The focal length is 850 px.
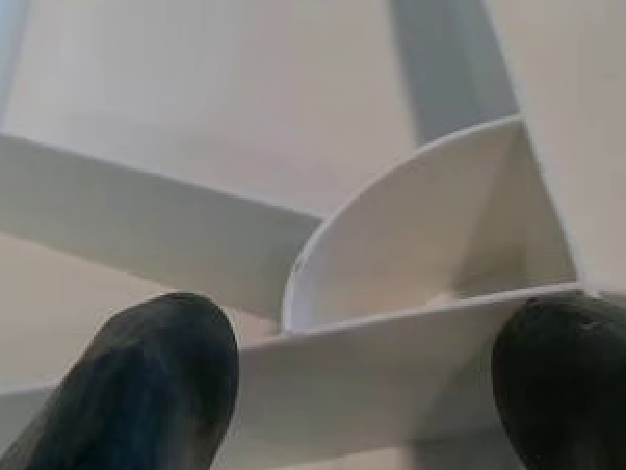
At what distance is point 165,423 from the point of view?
73 millimetres

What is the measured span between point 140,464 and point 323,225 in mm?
53

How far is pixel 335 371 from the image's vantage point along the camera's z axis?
102 millimetres

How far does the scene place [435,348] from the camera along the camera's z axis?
9.9 centimetres

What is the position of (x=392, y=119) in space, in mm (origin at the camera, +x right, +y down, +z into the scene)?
(14, -20, 151)

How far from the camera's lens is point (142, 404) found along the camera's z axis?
71 mm

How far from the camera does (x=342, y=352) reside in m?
0.100

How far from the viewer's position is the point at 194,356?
0.086 metres

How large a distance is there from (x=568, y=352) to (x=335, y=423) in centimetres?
3.8

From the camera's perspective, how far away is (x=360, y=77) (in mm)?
160

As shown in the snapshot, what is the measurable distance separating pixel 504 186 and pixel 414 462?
0.040 meters

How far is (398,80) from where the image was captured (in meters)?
0.157

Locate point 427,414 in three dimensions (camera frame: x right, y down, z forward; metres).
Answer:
(0.015, 0.024, 0.110)

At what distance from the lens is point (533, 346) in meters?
0.092

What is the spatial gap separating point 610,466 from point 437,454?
4.4 cm

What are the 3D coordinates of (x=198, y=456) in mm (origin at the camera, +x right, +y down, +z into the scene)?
(-12, 23, 87)
